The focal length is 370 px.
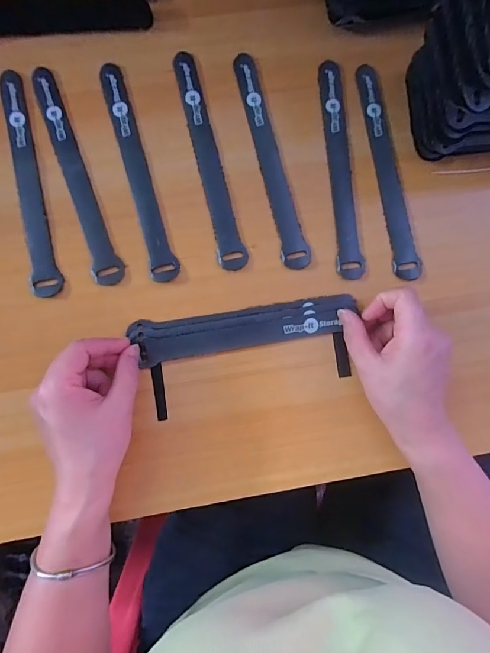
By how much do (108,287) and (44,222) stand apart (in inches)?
3.20

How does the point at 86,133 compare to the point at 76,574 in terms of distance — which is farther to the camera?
the point at 86,133

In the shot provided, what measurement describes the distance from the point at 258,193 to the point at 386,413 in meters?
0.218

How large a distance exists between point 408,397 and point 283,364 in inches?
4.11

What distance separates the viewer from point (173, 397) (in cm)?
32.1

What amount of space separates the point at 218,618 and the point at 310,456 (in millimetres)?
143

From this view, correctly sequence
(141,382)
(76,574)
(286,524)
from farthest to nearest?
(286,524) > (141,382) > (76,574)

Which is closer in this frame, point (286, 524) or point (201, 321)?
point (201, 321)

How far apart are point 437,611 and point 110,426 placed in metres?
0.236

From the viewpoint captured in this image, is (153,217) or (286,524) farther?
(286,524)

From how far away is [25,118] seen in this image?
1.099 feet

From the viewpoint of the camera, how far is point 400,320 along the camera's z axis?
28.4 cm

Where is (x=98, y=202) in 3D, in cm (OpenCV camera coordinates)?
(-13.0, -11.0, 32.8)

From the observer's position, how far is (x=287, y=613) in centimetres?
21.9

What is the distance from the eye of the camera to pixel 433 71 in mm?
301

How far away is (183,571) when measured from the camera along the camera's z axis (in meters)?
0.374

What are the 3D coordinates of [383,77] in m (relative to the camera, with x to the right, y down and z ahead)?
(0.133, -0.239, 0.355)

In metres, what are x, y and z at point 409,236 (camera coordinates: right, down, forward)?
(0.150, -0.083, 0.339)

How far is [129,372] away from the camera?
0.964ft

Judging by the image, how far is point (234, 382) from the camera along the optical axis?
0.328 meters

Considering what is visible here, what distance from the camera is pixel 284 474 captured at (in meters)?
0.326

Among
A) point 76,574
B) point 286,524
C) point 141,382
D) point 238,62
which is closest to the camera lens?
point 76,574

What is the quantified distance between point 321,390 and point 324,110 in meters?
0.262
